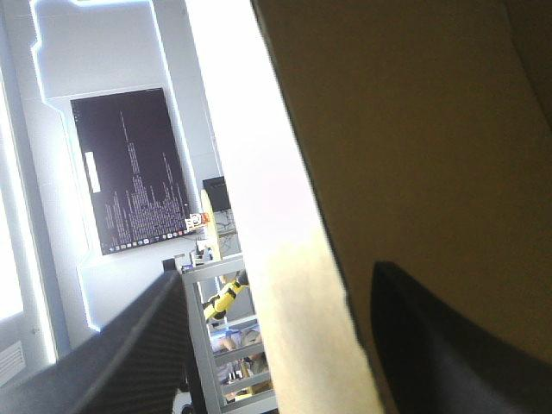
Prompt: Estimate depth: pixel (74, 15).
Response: Around 328 cm

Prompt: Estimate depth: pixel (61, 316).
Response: Around 313 cm

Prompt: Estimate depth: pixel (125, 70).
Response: Around 334 cm

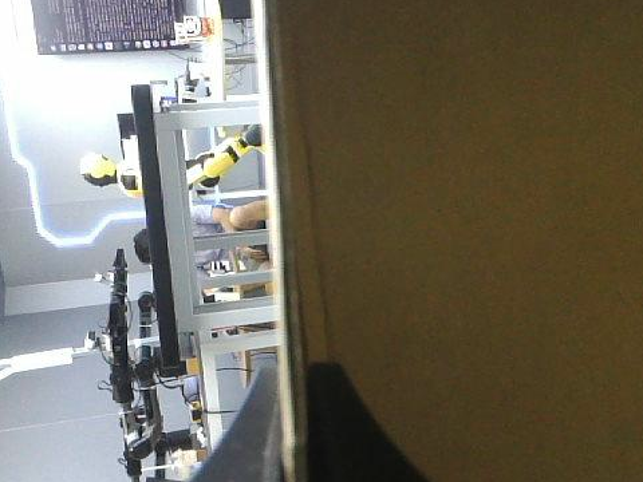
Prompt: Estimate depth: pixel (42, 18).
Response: Around 305 cm

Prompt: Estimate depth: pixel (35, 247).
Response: Around 342 cm

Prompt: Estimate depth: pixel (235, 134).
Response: Around 219 cm

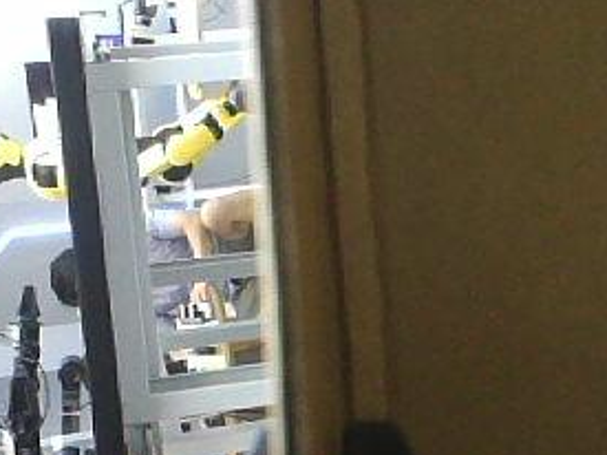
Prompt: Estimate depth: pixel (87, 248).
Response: Around 141 cm

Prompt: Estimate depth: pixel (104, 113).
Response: Around 139 cm

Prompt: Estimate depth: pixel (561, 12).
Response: Around 14 cm

